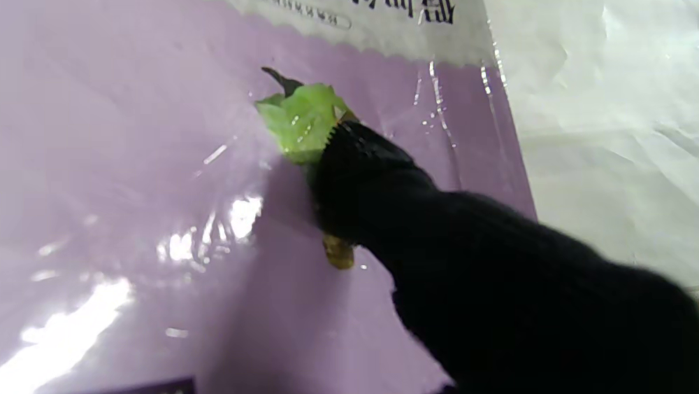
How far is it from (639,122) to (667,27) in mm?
216

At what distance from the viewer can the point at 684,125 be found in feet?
2.03

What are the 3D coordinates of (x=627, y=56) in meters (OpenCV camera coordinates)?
(0.434, -0.222, 0.660)

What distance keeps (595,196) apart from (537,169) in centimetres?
8.1

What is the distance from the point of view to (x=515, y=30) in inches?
25.64

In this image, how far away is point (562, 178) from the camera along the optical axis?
0.56 m

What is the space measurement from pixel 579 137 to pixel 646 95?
0.473 ft

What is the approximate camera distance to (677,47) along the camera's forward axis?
682mm

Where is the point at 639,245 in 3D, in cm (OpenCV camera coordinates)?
(36.7, 6.3, 53.8)

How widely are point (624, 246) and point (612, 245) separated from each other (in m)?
0.01

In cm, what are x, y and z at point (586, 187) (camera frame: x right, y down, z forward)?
(31.7, -1.2, 56.1)

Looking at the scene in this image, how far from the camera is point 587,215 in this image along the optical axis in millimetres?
547

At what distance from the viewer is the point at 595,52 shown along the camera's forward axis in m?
0.66

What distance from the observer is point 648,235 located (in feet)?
1.78

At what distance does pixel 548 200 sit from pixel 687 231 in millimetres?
174

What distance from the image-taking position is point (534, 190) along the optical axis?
1.808 feet

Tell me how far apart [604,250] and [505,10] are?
15.92 inches

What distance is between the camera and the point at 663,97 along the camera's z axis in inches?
25.06
